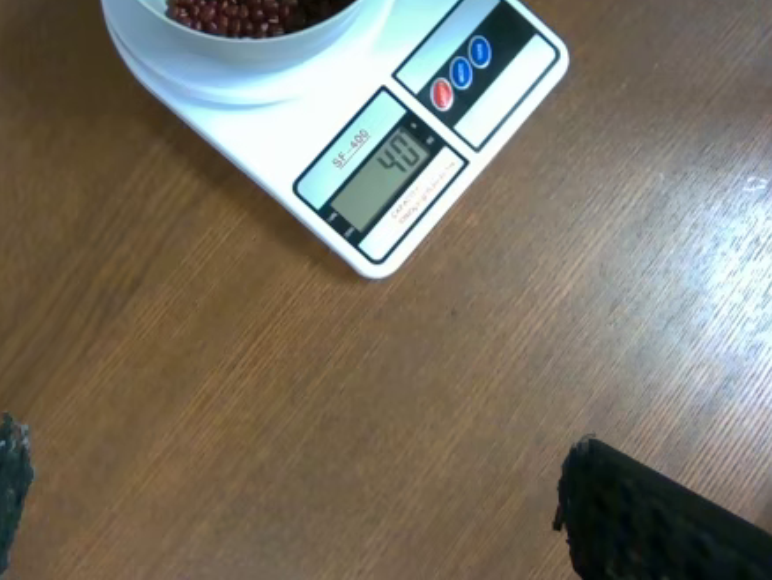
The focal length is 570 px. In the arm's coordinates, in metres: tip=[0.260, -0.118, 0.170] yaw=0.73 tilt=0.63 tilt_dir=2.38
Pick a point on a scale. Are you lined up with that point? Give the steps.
Scale: pixel (363, 131)
Going straight down, the gripper lands at: (322, 398)
Error right in the picture ≈ 0.019 m
Error up in the picture ≈ 0.126 m
Picture right, in the arm's axes = (cos(yaw), sin(yaw)) = (cos(0.73), sin(0.73)) = (0.745, 0.667)
Picture up, in the arm's axes = (-sin(yaw), cos(yaw)) = (-0.667, 0.745)
Move = error right · picture right + error up · picture up = 0.019 · (0.745, 0.667) + 0.126 · (-0.667, 0.745) = (-0.070, 0.107) m
Goal = tip + move = (0.260, -0.118) + (-0.070, 0.107) = (0.190, -0.011) m
Distance to move = √((-0.070)² + 0.107²) = 0.128 m
Lined up (within 0.02 m)? 0.128 ≥ 0.02, so no
